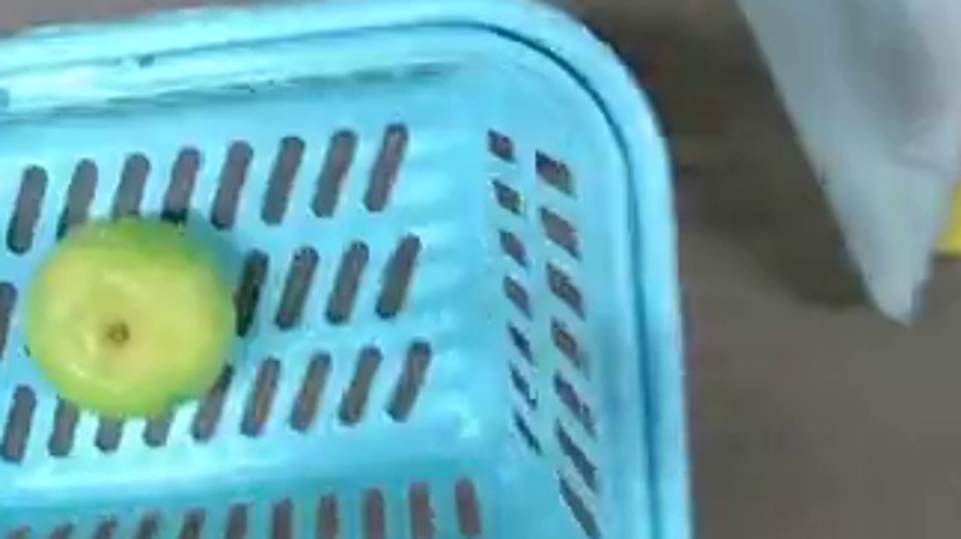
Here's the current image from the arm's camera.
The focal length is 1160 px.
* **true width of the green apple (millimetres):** 79
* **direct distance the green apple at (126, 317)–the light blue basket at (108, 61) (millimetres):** 152
